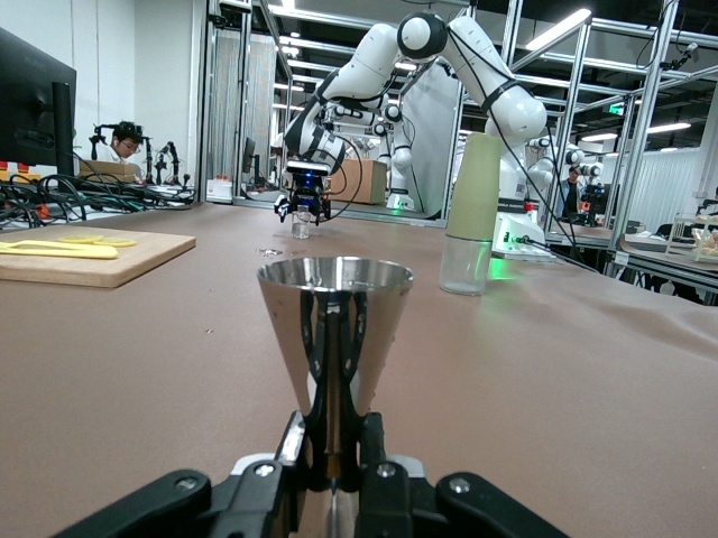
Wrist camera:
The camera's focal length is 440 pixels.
Does the silver hourglass jigger near x=332, y=337 or the surface at x=622, y=248 sit farther from the camera?
Options: the surface at x=622, y=248 | the silver hourglass jigger near x=332, y=337
the surface at x=622, y=248
What's the depth to the surface at x=291, y=308?
Options: 36cm | 6cm | 20cm | 11cm
11cm
The surface at x=633, y=386 or the surface at x=324, y=230, which one's closer?
Options: the surface at x=324, y=230 | the surface at x=633, y=386
the surface at x=633, y=386
At what distance from the camera does the surface at x=431, y=395 appear?
Options: 49cm | 32cm | 20cm | 13cm
32cm
Estimate depth: the surface at x=259, y=443.
Options: 113cm | 247cm | 24cm | 52cm
24cm
Find the depth of the surface at x=38, y=67.
Options: 36cm | 20cm | 65cm | 119cm
119cm
